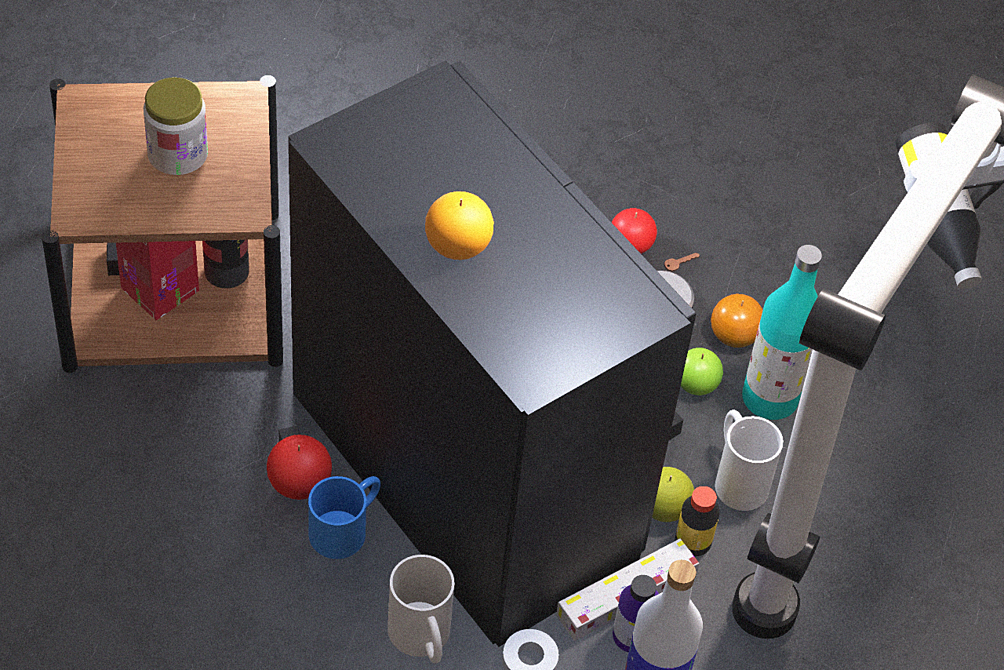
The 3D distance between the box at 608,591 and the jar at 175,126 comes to 0.8 meters.
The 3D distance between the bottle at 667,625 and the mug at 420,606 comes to 0.4 meters.
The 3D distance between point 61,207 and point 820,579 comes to 1.0 meters.
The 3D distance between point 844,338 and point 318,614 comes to 0.8 meters.
